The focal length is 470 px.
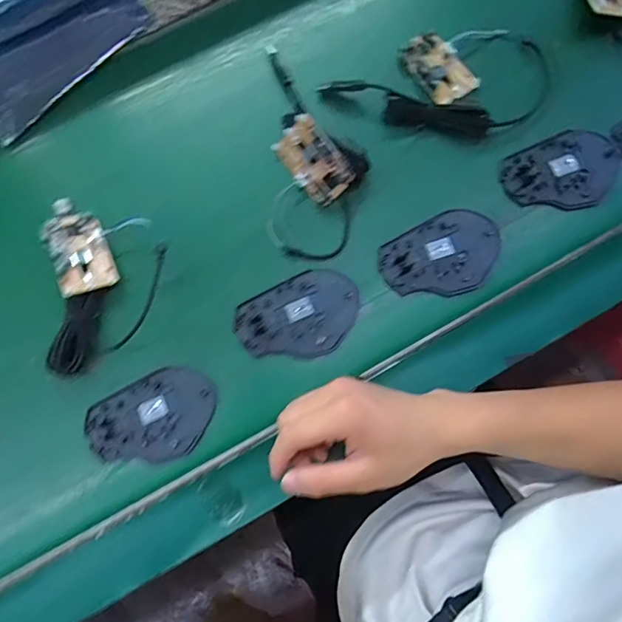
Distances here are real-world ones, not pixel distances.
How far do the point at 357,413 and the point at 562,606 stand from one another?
0.622ft

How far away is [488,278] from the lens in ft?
1.435

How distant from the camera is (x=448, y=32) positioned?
0.690m

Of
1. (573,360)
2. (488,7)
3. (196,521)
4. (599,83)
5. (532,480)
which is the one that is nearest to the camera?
(196,521)

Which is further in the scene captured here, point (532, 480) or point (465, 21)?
point (465, 21)

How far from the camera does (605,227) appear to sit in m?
0.427

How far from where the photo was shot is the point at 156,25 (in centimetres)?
49.8

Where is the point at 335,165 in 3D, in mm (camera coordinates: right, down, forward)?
(23, -133, 427)

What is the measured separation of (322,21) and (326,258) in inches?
10.68

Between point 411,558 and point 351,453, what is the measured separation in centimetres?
20.2

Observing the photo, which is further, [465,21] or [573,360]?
[573,360]

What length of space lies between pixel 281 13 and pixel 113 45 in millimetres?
179

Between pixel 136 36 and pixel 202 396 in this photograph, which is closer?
pixel 202 396

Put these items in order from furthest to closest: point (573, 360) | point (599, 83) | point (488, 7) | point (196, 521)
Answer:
1. point (573, 360)
2. point (488, 7)
3. point (599, 83)
4. point (196, 521)

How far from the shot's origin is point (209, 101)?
0.470 m

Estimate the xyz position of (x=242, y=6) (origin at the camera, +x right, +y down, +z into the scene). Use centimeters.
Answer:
(-7.4, -32.9, 50.7)

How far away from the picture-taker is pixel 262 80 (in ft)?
1.536

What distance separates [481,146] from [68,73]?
0.423 metres

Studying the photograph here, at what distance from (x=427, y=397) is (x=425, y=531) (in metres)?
0.199

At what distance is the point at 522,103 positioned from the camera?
0.512m

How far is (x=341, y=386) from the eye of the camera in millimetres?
341

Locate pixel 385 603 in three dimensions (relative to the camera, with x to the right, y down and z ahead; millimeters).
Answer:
(74, 288, 462)

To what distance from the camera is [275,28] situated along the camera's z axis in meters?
0.499
